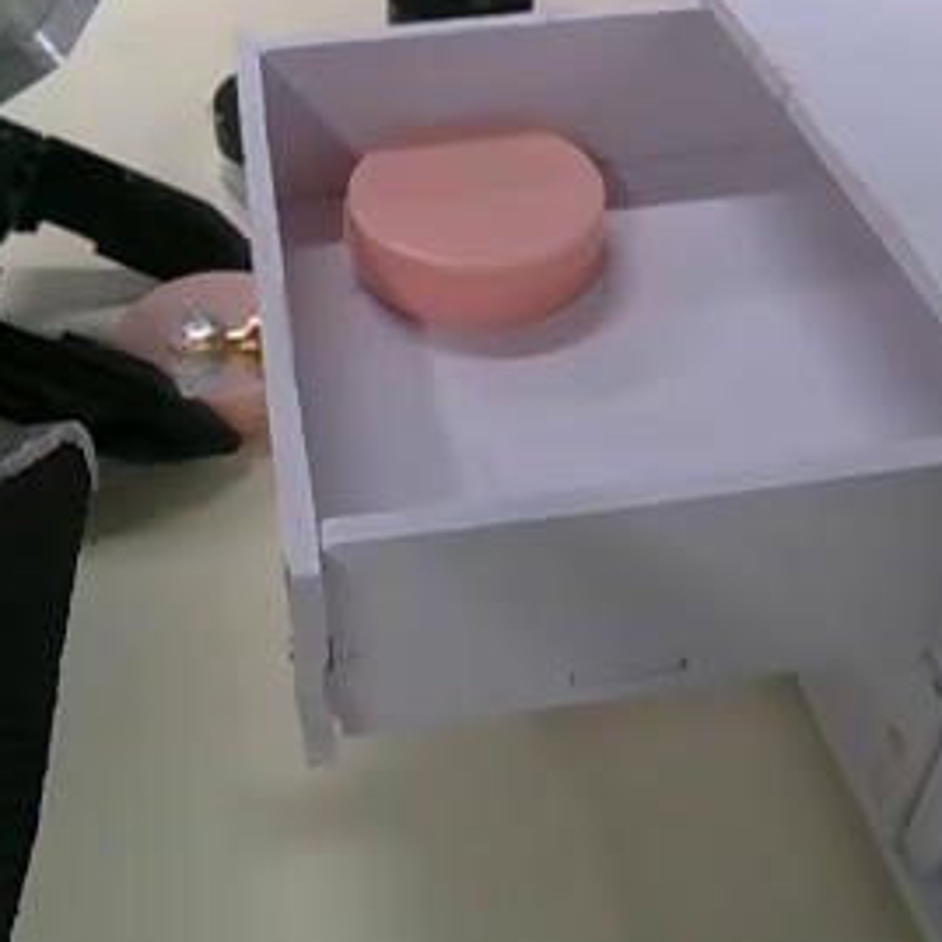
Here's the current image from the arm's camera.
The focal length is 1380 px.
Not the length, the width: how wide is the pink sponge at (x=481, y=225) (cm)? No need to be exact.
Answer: 5cm
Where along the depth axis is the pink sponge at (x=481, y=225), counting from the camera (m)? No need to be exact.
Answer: 0.27m
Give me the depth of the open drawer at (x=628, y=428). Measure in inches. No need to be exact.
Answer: 10in
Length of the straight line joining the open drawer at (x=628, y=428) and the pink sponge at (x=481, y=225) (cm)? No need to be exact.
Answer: 5cm
